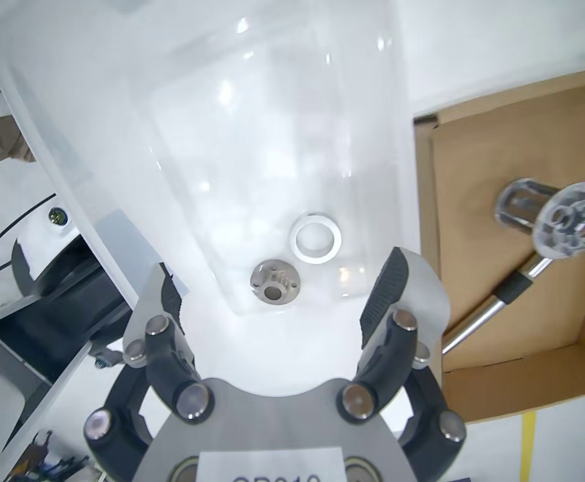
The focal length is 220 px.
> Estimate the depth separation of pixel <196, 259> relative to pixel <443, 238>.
Estimated 5.0 cm.
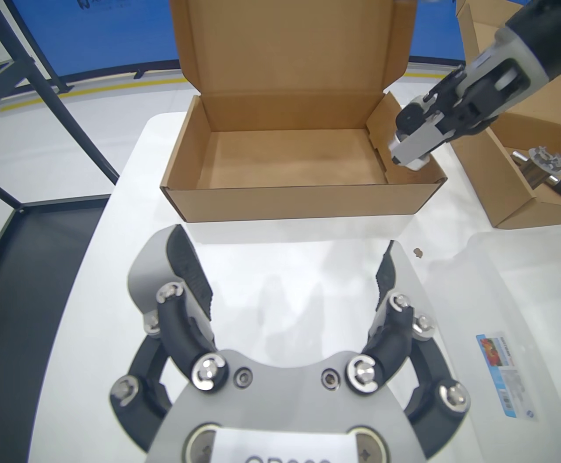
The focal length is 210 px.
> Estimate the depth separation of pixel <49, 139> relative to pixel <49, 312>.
Estimated 124.5 cm.
